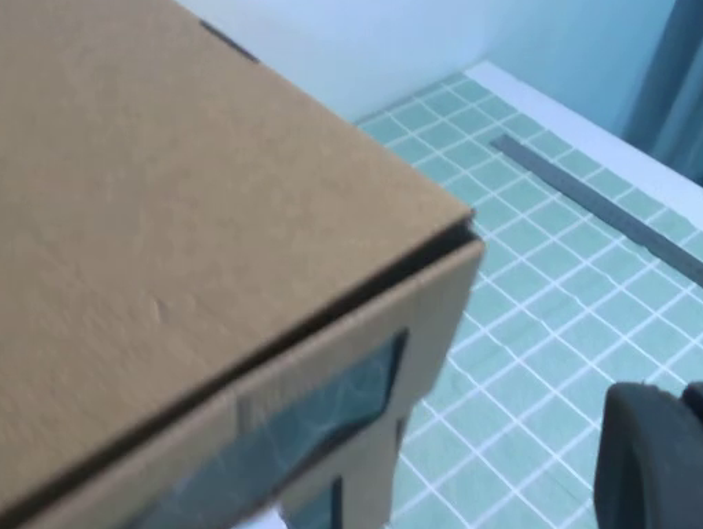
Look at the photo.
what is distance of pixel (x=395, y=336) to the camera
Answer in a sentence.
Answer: From the lens, pixel (x=395, y=336) is about 378 mm away.
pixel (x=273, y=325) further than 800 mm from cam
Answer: No
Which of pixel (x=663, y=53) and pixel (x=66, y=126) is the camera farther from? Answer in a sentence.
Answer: In terms of distance to the camera, between pixel (x=663, y=53) and pixel (x=66, y=126) the larger belongs to pixel (x=663, y=53).
